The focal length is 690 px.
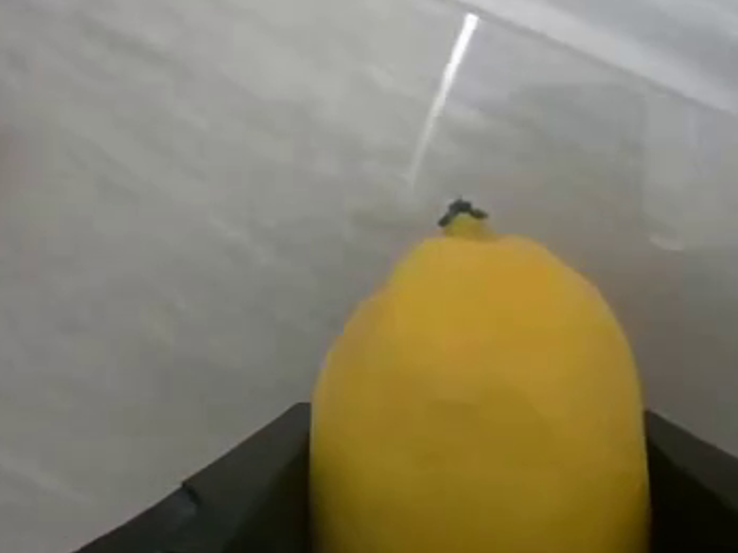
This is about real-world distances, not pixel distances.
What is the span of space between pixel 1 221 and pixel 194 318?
45 mm

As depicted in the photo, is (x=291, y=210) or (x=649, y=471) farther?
(x=291, y=210)

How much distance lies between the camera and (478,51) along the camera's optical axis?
0.384 ft

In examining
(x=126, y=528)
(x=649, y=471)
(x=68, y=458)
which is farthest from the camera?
(x=68, y=458)

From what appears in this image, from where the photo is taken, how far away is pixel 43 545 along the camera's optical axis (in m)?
0.154

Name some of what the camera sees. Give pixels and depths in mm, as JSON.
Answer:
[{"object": "yellow lemon-like fruit", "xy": [480, 456], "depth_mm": 76}]

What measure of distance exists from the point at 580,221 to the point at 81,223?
0.095 metres

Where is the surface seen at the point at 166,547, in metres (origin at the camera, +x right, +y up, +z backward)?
(-0.018, -0.025, -0.062)

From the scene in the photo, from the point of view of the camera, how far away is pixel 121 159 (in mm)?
135

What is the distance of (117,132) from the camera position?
0.442 feet

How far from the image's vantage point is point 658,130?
0.368 ft

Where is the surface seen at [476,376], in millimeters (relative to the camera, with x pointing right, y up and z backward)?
(12, -12, -78)

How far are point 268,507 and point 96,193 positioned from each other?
0.289 ft

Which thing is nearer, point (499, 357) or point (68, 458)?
point (499, 357)

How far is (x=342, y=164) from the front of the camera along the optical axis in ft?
0.412

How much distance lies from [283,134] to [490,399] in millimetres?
70

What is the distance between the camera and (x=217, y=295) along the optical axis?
0.135 meters

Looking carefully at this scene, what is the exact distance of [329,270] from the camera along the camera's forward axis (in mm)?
129
